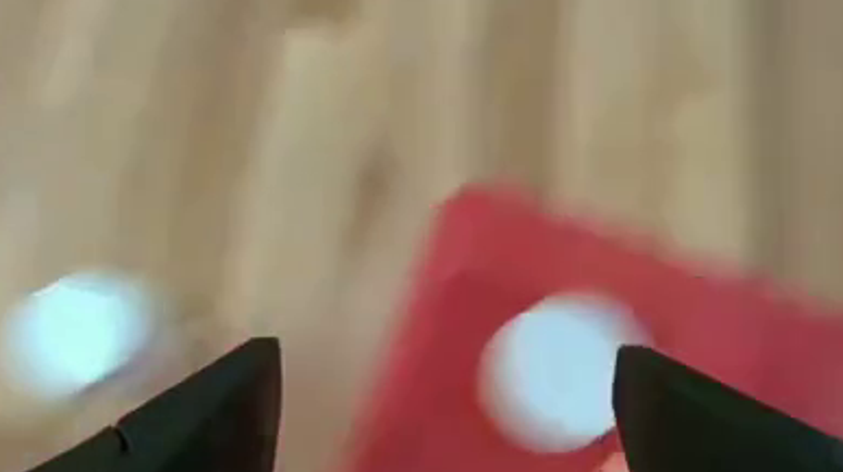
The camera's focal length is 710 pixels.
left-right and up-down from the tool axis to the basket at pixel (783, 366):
138 millimeters right; 75 millimeters down
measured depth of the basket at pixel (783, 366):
269 millimeters
